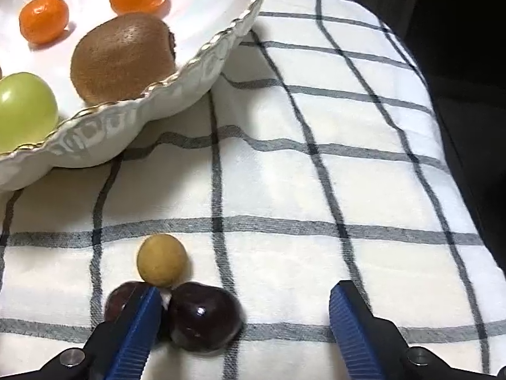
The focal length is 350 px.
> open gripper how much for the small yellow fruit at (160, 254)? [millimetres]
Roughly 21 mm.
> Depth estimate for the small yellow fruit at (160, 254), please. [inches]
Roughly 6 in.
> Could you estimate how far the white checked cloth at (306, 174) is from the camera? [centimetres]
Roughly 18 cm.
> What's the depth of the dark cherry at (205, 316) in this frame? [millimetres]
Roughly 125 mm.
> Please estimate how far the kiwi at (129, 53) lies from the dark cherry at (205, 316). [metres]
Roughly 0.13 m.
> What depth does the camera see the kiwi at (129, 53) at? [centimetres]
Roughly 17 cm.
